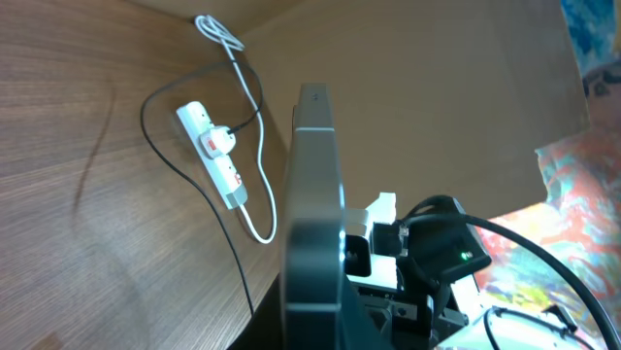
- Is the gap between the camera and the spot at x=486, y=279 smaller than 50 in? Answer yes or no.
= No.
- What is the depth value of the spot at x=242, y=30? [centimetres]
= 87.8
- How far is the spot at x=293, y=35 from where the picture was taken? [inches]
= 35.0
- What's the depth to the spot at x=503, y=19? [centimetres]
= 75.6
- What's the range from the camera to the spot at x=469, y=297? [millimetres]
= 339
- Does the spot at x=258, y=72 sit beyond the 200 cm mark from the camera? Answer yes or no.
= No.
